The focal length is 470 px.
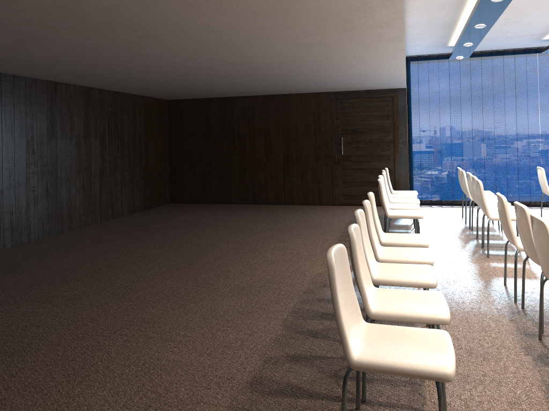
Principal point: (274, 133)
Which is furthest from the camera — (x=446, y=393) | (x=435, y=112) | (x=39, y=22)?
(x=435, y=112)

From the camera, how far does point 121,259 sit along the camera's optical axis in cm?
577

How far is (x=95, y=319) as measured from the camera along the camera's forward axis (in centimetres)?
380

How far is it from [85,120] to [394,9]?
6249mm

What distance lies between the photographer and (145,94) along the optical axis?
985 cm

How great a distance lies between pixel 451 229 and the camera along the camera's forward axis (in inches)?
284

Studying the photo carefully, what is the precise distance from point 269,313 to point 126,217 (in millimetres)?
6031

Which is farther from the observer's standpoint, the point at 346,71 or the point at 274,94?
the point at 274,94

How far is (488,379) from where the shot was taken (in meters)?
2.73

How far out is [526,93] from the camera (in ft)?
30.6

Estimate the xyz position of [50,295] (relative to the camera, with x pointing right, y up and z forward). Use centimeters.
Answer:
(-213, -154, 446)

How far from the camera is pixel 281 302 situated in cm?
411

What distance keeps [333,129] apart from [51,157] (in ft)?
18.1

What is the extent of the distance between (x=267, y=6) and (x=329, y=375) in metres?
2.60

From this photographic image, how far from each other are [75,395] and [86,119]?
6.28 m

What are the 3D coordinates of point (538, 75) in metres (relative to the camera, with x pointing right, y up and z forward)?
(5.20, 1.14, 9.27)

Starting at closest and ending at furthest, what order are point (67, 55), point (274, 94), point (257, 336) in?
1. point (257, 336)
2. point (67, 55)
3. point (274, 94)

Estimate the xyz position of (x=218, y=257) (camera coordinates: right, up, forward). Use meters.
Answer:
(-0.69, -1.53, 5.77)

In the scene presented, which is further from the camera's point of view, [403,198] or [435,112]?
[435,112]

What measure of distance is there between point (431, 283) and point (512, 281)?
202 cm

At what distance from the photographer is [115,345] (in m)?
3.30

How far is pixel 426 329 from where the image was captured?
2297 mm

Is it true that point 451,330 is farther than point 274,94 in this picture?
No
